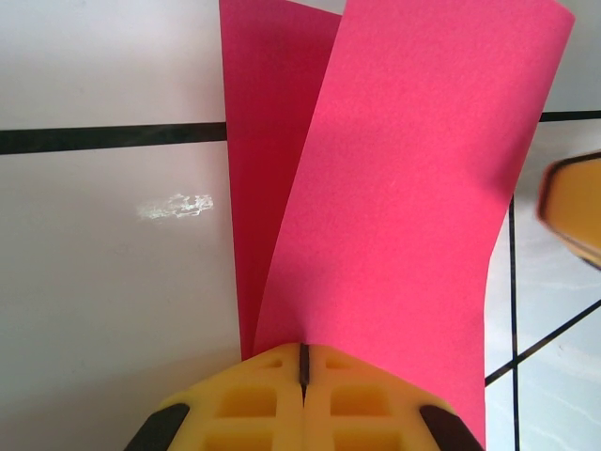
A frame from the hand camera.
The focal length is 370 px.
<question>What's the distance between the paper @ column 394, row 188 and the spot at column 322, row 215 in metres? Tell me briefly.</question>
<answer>Looks like 0.027 metres.</answer>
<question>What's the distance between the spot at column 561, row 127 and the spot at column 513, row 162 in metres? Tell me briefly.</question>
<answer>Looks like 0.045 metres.</answer>
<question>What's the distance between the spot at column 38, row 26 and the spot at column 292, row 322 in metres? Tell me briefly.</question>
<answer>Looks like 0.078 metres.</answer>
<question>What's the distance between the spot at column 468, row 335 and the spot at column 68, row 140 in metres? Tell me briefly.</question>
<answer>Looks like 0.135 metres.</answer>
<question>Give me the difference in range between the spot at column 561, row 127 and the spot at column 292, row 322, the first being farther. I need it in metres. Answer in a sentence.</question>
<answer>It's 0.070 metres farther away.</answer>
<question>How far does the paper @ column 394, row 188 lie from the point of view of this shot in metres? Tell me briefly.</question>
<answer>About 0.108 metres.</answer>
